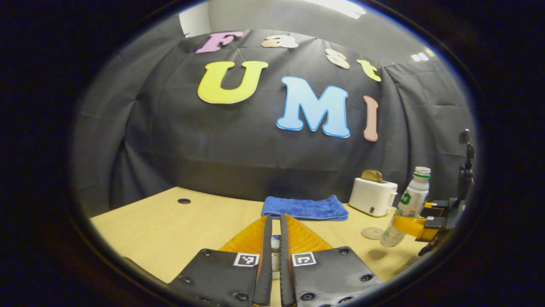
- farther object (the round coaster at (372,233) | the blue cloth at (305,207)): The blue cloth
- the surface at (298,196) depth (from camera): 621 mm
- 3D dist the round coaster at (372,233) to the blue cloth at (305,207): 307 mm
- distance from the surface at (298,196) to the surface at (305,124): 385 mm
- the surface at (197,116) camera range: 533 mm
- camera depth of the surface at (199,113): 534 mm
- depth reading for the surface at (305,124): 597 mm
